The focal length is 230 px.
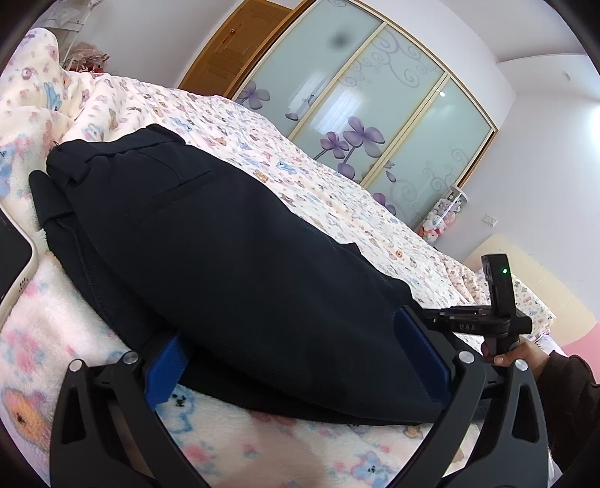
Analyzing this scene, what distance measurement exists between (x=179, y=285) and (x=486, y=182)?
8.652 ft

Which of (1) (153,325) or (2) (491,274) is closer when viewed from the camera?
(1) (153,325)

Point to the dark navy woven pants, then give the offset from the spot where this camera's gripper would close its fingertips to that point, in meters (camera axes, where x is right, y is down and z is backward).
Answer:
(233,262), offset (-0.038, -0.025, 0.004)

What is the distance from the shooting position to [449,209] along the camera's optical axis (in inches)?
75.03

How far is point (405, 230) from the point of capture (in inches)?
47.28

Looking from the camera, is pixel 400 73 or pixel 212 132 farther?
pixel 400 73

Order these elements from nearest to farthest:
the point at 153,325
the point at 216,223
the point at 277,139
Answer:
1. the point at 153,325
2. the point at 216,223
3. the point at 277,139

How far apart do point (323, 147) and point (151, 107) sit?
198.2cm

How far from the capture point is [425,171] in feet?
6.769

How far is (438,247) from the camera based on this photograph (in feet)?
6.552

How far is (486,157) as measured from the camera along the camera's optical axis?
182.3cm

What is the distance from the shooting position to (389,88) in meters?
1.747

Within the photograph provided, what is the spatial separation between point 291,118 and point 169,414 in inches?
90.22

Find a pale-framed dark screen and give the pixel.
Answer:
(14, 262)

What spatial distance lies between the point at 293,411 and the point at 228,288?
7.2cm

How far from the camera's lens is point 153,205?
0.115 metres

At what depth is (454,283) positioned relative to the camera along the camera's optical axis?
3.371 ft

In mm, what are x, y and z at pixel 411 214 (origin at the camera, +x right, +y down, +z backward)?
(1202, -329, -2261)

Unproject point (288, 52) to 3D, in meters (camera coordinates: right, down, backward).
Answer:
(-0.109, -1.869, -1.662)
